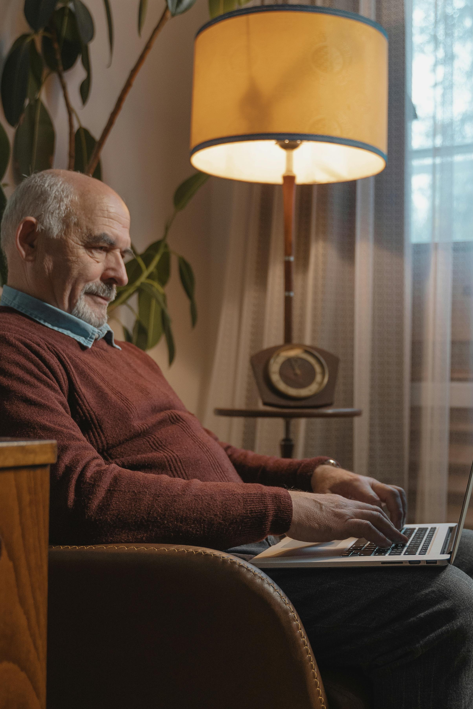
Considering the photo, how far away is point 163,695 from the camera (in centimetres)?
81

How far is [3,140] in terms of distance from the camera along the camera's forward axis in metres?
1.57

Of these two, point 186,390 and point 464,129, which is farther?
point 186,390

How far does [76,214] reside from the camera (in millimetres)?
1222

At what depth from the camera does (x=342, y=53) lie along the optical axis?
5.30 ft

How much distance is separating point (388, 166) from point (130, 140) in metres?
0.86

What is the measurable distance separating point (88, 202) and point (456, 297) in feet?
4.04

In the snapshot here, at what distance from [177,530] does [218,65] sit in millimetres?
1223

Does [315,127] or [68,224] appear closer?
[68,224]

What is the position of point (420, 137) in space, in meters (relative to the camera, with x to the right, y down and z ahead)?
(0.57, -0.67, 2.06)

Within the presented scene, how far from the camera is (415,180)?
6.82 feet

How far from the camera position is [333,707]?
0.82 m

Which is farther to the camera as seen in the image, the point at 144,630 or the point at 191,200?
the point at 191,200

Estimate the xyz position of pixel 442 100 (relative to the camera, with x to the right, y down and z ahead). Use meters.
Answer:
(0.61, -0.76, 1.99)

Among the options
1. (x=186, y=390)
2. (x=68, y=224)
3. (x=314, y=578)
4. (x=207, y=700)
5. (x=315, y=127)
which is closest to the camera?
(x=207, y=700)

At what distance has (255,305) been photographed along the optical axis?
235 cm

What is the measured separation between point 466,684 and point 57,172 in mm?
1072

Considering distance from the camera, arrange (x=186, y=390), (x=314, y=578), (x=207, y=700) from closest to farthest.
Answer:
(x=207, y=700), (x=314, y=578), (x=186, y=390)

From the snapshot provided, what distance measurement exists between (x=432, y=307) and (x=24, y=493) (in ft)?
5.48

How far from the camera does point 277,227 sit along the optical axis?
7.51ft

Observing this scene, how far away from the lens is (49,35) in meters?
1.78

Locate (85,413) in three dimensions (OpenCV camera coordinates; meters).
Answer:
(-0.24, 0.09, 1.06)

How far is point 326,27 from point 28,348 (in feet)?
3.61
